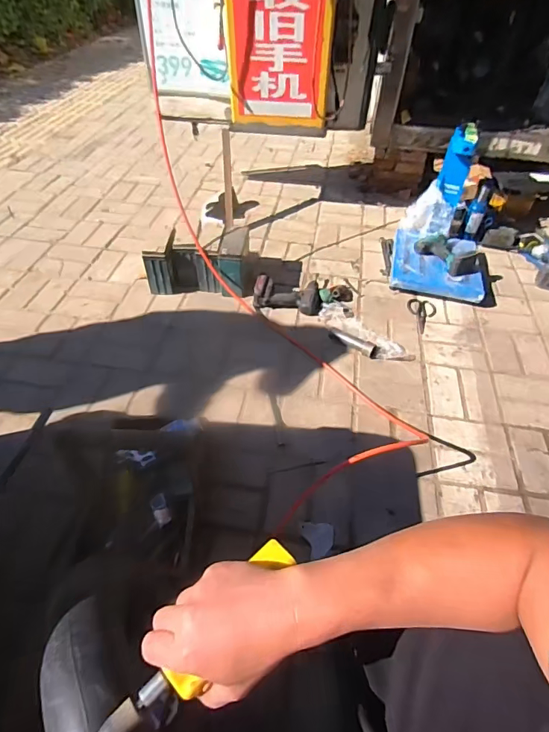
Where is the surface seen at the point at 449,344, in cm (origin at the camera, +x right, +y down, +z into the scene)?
(55.0, -6.9, 132.6)

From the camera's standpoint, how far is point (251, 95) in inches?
59.76

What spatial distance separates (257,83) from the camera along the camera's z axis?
148.3 centimetres

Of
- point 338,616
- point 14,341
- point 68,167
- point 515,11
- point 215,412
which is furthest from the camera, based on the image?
point 68,167

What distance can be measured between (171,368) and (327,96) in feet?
3.684

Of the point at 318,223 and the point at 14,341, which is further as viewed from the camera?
the point at 318,223

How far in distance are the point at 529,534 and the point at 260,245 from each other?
146.2 centimetres

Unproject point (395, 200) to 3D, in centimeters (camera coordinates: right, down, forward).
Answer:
(54.0, -73.6, 187.9)

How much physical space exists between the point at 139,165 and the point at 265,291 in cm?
123.9

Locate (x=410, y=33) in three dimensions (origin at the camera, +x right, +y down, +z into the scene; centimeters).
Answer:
(51.2, -125.1, 158.8)

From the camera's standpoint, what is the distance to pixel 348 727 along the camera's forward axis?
2.370 ft

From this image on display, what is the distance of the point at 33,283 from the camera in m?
1.461

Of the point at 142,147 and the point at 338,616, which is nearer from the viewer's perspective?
the point at 338,616

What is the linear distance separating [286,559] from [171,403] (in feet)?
2.597

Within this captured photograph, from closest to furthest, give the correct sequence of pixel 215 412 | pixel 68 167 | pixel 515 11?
pixel 215 412 → pixel 515 11 → pixel 68 167

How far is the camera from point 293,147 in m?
2.282

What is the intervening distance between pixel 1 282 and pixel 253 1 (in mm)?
1230

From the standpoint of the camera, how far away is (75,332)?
1.304 metres

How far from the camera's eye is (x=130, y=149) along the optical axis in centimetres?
221.4

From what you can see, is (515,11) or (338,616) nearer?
(338,616)

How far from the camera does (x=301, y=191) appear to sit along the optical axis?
77.71 inches

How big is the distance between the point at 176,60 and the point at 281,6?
47.6cm

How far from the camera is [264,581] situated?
0.336 meters
